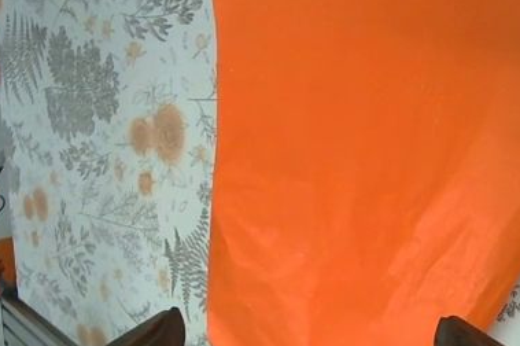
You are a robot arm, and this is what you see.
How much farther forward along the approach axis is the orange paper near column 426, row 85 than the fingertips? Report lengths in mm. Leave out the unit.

119

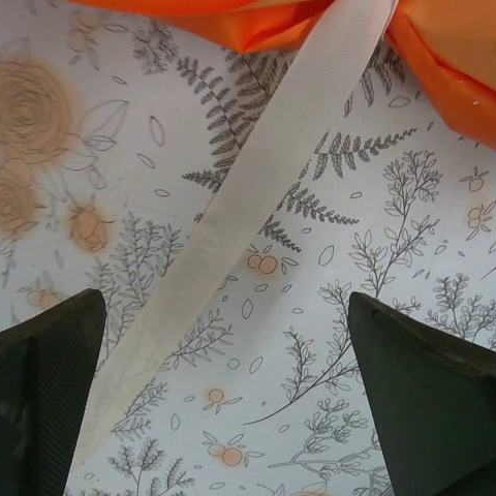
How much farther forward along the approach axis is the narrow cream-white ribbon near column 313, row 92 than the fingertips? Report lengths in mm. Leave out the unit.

67

